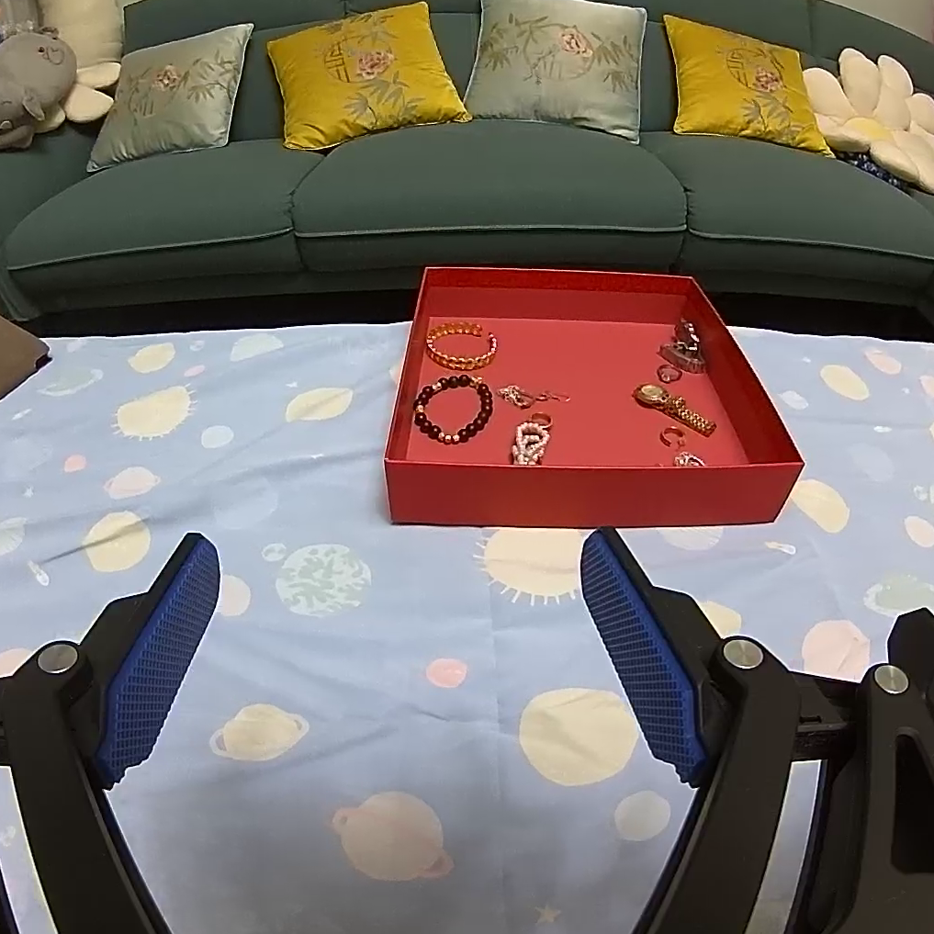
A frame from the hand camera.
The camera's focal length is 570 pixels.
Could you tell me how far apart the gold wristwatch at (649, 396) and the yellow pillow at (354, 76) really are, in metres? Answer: 1.091m.
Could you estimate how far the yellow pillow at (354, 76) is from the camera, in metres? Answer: 1.150m.
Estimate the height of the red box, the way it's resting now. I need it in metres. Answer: 0.049m.
